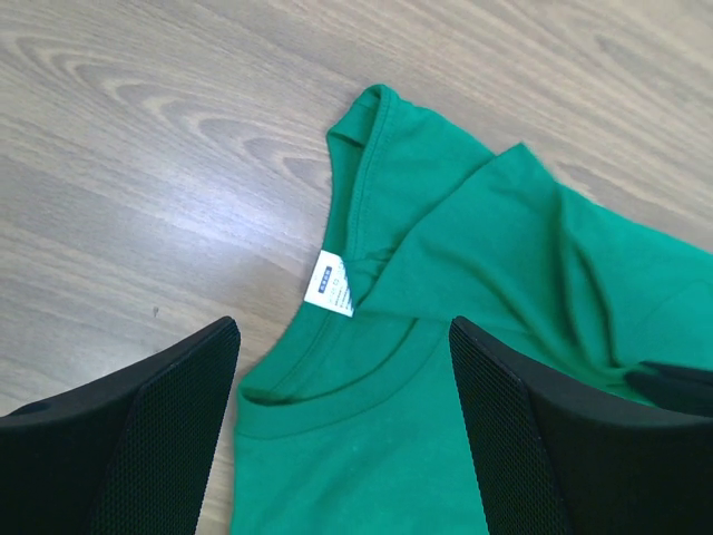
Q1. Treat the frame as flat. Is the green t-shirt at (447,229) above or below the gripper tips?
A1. above

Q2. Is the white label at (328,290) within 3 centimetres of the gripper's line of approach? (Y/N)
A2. N

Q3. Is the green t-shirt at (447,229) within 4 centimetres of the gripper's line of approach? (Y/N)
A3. N

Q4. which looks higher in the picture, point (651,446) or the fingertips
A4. the fingertips

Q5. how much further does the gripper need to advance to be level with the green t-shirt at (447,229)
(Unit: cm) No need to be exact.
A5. 11

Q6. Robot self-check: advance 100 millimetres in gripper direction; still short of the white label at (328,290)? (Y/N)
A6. N

